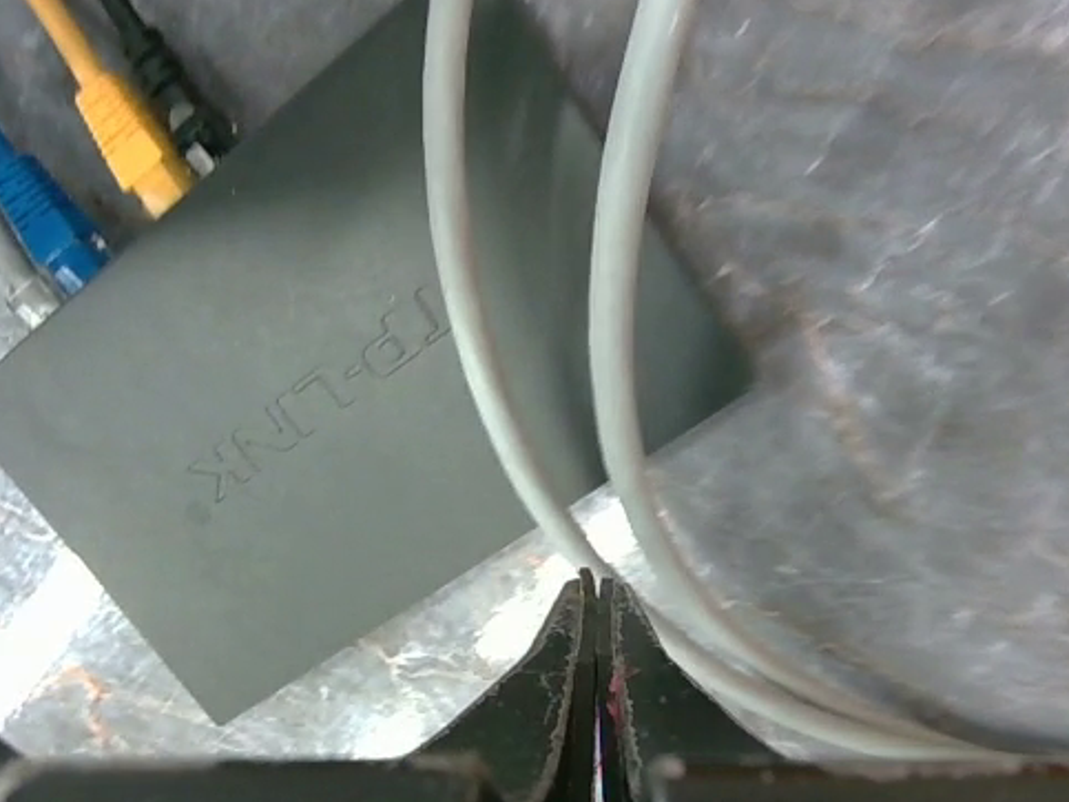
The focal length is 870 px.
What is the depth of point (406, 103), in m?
0.17
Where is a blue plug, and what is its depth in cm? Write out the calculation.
Position in the image: (63, 240)
Edges: (3, 211), (48, 172)
Apparent size = √((48 - 3)² + (211 - 172)²) = 60 px
True size ≈ 1.3 cm
Depth = focal length × true size / apparent size = 870 × 1.3 / 60 = 18.9 cm
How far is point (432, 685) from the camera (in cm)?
23.5
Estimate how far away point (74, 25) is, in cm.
18.9
